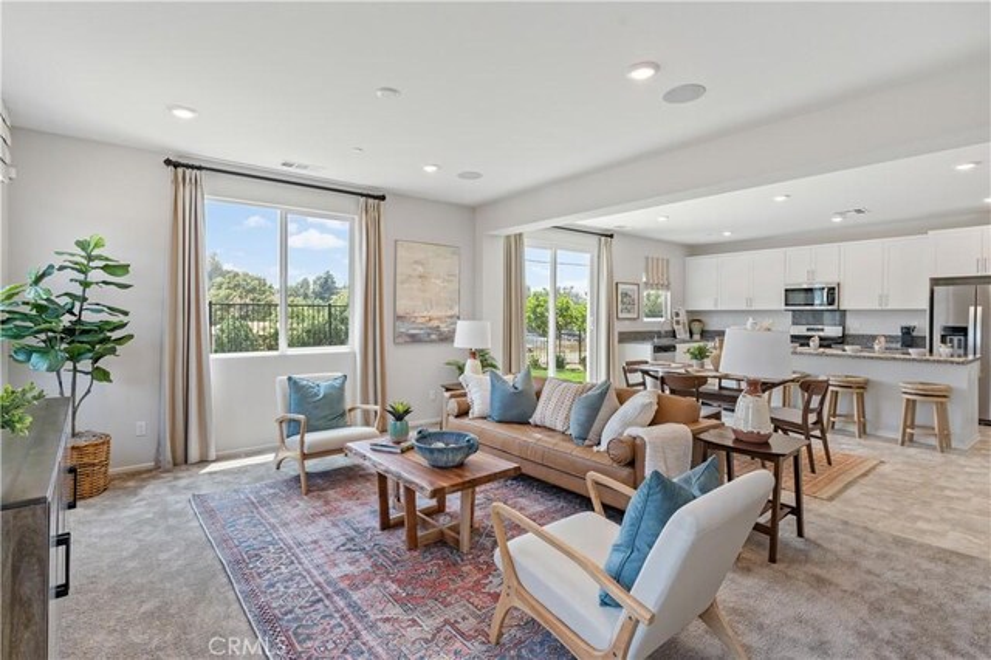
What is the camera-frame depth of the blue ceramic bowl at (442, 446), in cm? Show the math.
Edge pixels: (413, 446), (478, 449)
Real size across the view: about 39.9 cm
Apparent size = sqrt((478 - 413)^2 + (449 - 446)^2) = 65 px
Focal length: about 500 px
Depth = focal length * real size / apparent size = 500 * 39.9 / 65 = 306.9 cm
